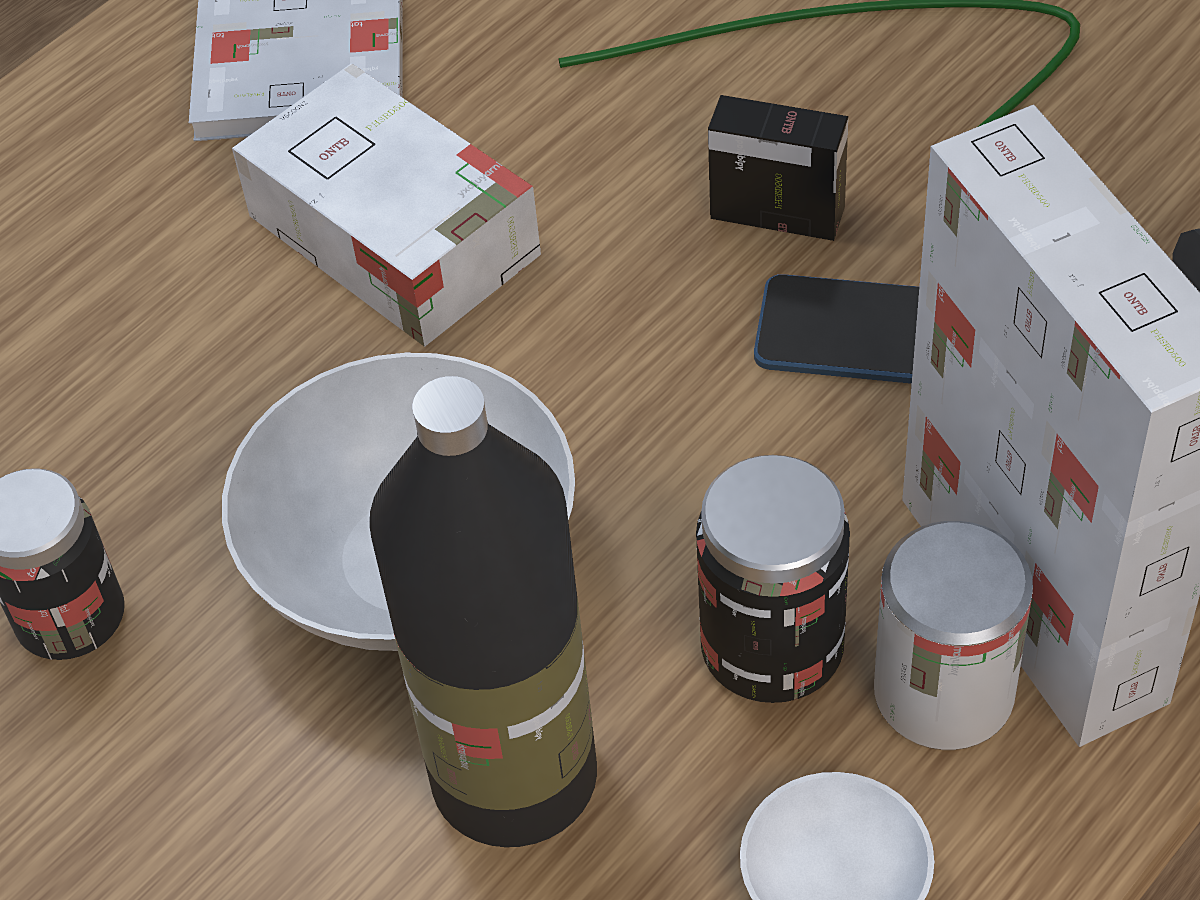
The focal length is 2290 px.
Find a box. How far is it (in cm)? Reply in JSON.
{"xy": [777, 167], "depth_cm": 137.8}
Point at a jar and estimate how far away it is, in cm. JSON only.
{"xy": [772, 578], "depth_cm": 112.4}
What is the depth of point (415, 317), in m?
1.364
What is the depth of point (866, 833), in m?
1.163
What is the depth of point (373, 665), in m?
1.247
